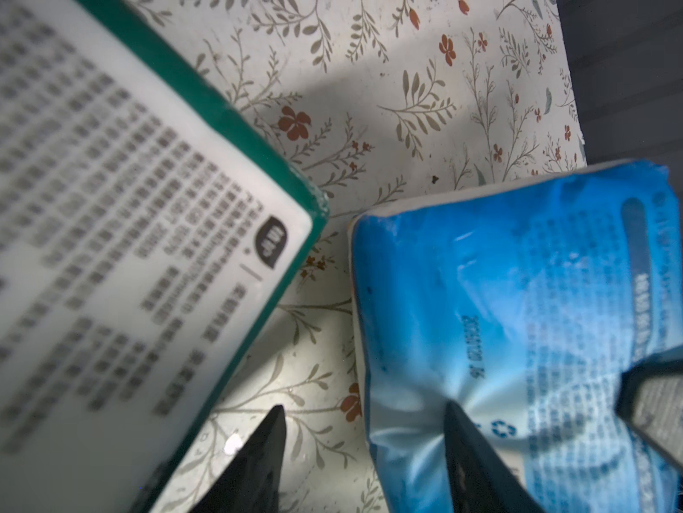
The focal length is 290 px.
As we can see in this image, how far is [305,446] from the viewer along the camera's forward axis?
0.128m

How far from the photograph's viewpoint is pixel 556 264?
0.274 feet

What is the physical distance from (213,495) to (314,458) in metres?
0.078

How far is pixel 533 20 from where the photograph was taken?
0.802 ft

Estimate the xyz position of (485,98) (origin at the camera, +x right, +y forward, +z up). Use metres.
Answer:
(0.107, 0.203, 0.108)

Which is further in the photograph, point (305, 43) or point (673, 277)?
point (305, 43)

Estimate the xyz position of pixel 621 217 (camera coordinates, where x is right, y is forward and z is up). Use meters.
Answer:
(0.085, 0.081, 0.011)

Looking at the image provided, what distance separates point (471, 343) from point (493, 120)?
188 millimetres

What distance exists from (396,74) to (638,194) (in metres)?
0.124

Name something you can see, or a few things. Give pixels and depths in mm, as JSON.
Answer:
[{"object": "green-and-white pack", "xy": [109, 222], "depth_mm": 49}]

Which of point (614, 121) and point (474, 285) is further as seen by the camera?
point (614, 121)

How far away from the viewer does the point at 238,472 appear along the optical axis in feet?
0.227

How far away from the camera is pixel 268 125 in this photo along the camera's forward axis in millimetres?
120

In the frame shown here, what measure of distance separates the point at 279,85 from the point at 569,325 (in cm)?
13.5

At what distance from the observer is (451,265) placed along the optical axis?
0.086 metres

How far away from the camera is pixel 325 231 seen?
134 mm

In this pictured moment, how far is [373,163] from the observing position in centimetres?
14.9

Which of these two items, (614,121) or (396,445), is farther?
(614,121)
